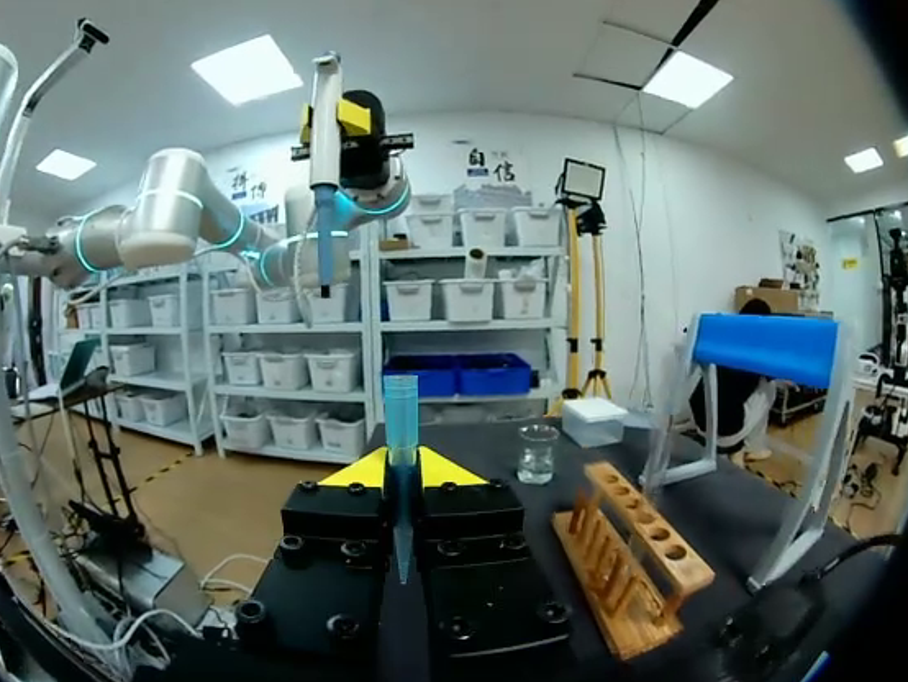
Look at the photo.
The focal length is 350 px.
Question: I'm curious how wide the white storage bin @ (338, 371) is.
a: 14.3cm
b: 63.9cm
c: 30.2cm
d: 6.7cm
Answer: c

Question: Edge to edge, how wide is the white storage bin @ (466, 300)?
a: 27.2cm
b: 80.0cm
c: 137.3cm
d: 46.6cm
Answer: a

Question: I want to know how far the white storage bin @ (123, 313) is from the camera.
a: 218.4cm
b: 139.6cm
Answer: a

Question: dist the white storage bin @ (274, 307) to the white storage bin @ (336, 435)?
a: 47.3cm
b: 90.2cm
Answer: b

